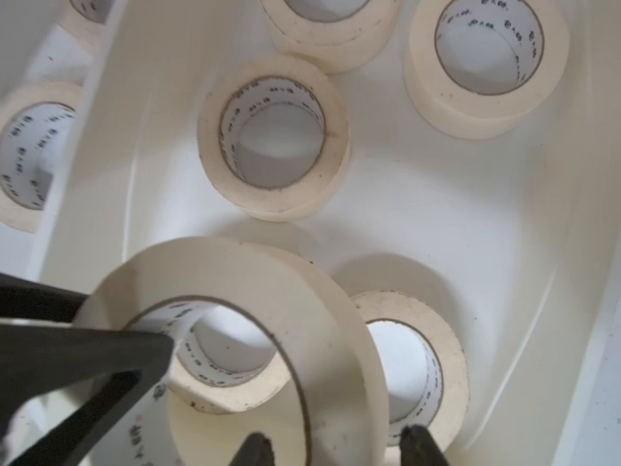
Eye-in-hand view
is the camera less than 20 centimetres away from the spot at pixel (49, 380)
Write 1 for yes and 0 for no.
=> 1
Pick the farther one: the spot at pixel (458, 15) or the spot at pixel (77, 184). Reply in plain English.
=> Of the spot at pixel (458, 15) and the spot at pixel (77, 184), the more remote from the camera is the spot at pixel (458, 15).
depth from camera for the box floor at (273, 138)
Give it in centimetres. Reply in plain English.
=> The distance between the camera and the box floor at (273, 138) comes out to 31.2 centimetres.
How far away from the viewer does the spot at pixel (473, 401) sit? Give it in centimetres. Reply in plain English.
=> The depth at the spot at pixel (473, 401) is 26.4 centimetres.
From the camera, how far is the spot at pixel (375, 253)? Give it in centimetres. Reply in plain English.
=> The spot at pixel (375, 253) sits 29.0 centimetres from the camera.
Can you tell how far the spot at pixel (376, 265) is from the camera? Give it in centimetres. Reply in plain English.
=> The distance from the camera to the spot at pixel (376, 265) is 28.9 centimetres.
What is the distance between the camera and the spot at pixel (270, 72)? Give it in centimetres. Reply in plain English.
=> The spot at pixel (270, 72) has a depth from the camera of 28.2 centimetres.
